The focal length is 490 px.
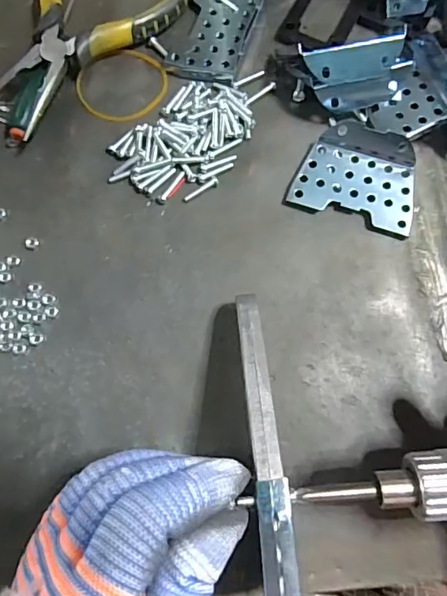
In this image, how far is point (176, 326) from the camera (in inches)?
10.90

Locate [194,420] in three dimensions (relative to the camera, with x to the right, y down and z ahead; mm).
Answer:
(-15, 64, 268)

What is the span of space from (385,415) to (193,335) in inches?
4.32

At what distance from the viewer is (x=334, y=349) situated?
0.884ft

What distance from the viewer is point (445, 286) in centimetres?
27.8

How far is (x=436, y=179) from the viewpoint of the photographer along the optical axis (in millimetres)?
288

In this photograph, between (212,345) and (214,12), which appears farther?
(214,12)

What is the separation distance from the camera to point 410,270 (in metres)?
0.281

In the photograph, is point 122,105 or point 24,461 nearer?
point 24,461

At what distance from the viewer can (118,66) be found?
304 millimetres

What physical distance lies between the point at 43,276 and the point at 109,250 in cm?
4.0

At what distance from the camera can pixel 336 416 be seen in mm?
266

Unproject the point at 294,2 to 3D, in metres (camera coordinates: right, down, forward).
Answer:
(0.047, -0.195, 0.314)

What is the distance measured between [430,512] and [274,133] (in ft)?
0.695

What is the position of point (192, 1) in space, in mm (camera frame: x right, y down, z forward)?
(-20, -192, 307)

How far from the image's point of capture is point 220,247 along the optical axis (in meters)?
0.285

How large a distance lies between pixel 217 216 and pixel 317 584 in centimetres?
19.7

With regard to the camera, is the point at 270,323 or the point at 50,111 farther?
the point at 50,111

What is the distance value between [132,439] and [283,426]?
80 millimetres

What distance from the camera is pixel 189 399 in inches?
10.62

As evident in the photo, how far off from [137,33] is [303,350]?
216 millimetres
